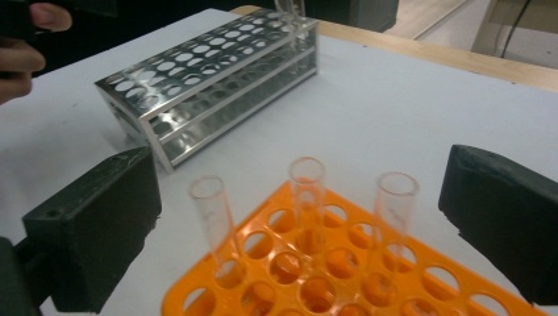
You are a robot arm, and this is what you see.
How far from the camera would you say the surface at (112, 137) is?
=> 34.3 centimetres
Does the surface at (45, 267) appear closer to the camera than the surface at (479, 289) in this picture?
=> Yes
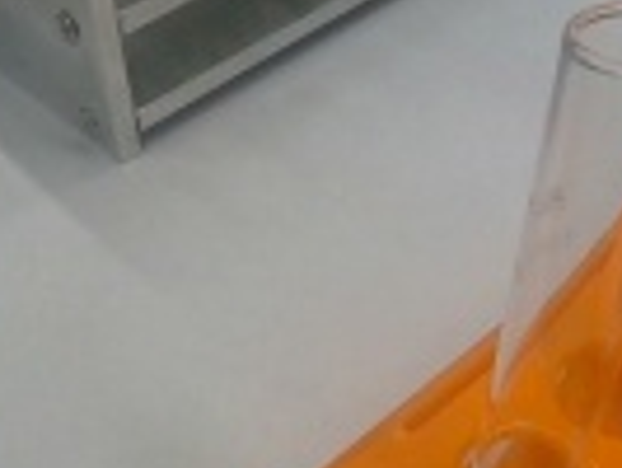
How far from the camera would you say the surface at (306, 264) is?
=> 24.5 centimetres
Does the surface at (315, 81) appear closer to the camera than the surface at (30, 222) in this picture?
=> No
